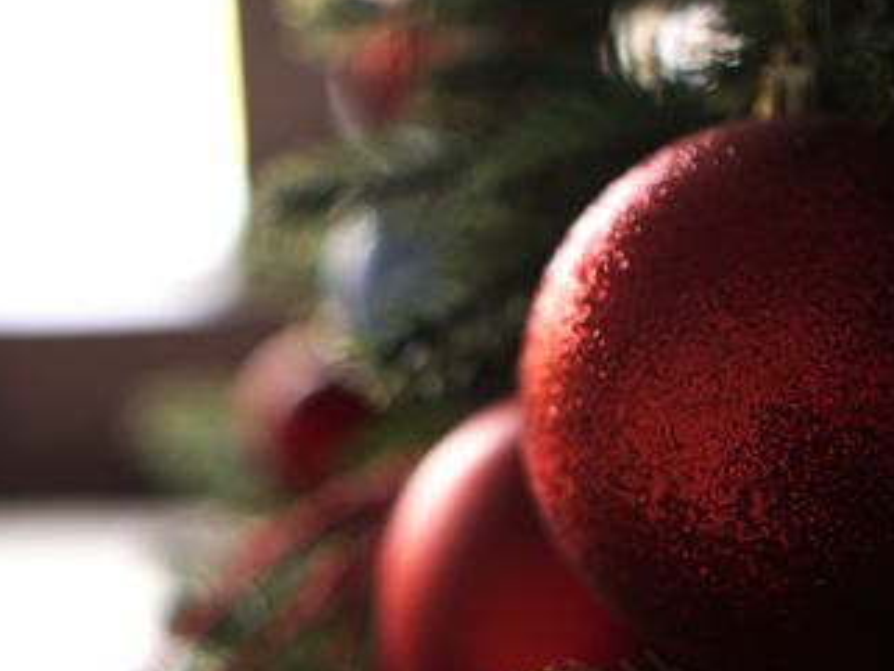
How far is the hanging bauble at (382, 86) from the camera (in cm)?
60.4
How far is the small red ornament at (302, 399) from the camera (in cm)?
62.8
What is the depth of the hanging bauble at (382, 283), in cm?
53.3
